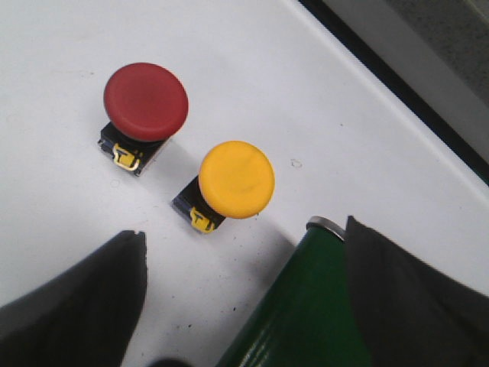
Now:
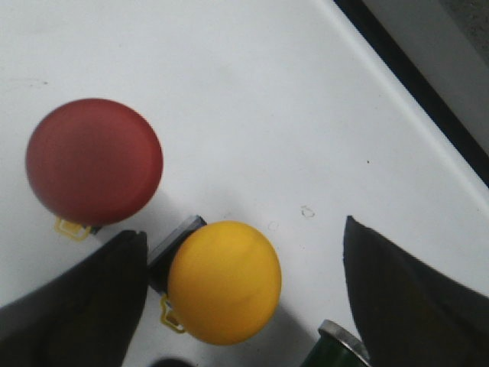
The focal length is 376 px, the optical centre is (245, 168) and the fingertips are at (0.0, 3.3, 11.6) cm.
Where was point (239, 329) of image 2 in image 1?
[244, 207]
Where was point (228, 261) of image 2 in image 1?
[235, 163]
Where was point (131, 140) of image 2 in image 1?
[169, 90]
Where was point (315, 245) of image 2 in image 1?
[304, 188]
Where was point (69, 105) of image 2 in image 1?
[127, 65]
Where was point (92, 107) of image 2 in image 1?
[143, 67]
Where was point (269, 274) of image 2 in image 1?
[265, 175]
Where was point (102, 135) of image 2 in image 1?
[151, 85]
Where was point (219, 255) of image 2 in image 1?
[230, 160]
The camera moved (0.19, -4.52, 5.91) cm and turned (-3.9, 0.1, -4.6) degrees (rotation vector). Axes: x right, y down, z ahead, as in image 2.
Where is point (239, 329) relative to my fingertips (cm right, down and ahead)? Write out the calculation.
In image 1: (244, 207)
Lens distortion: small
Without the rotation = (244, 207) rotated by (3.9, -0.1, 4.6) degrees = (241, 181)
Disparity in y = 181 - 329 = -148 px
Pixels from centre = 181 - 168 = 13 px
Depth = (focal length * move down - pixels from centre * move ahead) / disparity = (376 * (-4.52) - 13 * 5.91) / (-148) = (-1699.52 - 76.83) / (-148) = -1776.35 / (-148) = 12.0 cm
Right of the camera = (x - centre x) * depth / focal length = (239 - 245) * 12.0 / 376 = -0.2 cm
Down from the camera = (y - centre y) * depth / focal length = (329 - 168) * 12.0 / 376 = 5.1 cm
Offset = (right, down, depth) - fingertips = (-0.2, 5.1, 12.0) - (0.0, 3.3, 11.6) = (-0.2, 1.8, 0.4) cm
Between the fingers? no
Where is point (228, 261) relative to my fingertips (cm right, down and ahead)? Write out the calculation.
In image 1: (235, 163)
Lens distortion: small
Without the rotation = (235, 163) rotated by (3.9, -0.1, 4.6) degrees = (236, 137)
Disparity in y = 137 - 261 = -124 px
Pixels from centre = 137 - 168 = -31 px
Depth = (focal length * move down - pixels from centre * move ahead) / disparity = (376 * (-4.52) - (-31) * 5.91) / (-124) = (-1699.52 - (-183.21)) / (-124) = -1516.31 / (-124) = 12.2 cm
Right of the camera = (x - centre x) * depth / focal length = (228 - 245) * 12.2 / 376 = -0.6 cm
Down from the camera = (y - centre y) * depth / focal length = (261 - 168) * 12.2 / 376 = 3.0 cm
Offset = (right, down, depth) - fingertips = (-0.6, 3.0, 12.2) - (0.0, 3.3, 11.6) = (-0.6, -0.3, 0.6) cm
Between the fingers? maybe
